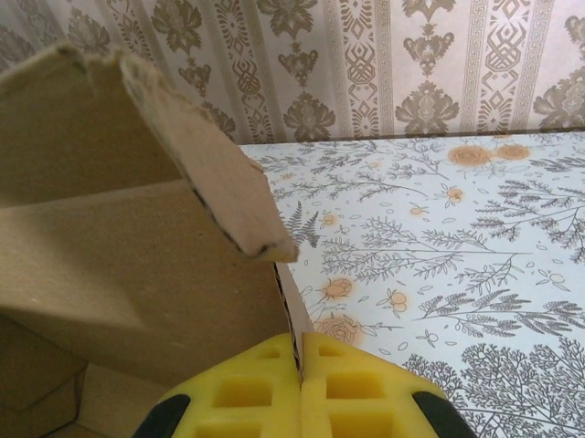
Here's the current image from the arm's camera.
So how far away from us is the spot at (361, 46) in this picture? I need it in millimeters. about 382 mm
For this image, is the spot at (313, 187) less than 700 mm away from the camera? yes
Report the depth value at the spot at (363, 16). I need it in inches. about 14.3 in
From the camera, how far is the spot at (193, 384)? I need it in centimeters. about 6.8 cm
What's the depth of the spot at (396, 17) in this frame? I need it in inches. about 14.0 in
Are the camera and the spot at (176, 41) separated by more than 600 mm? no
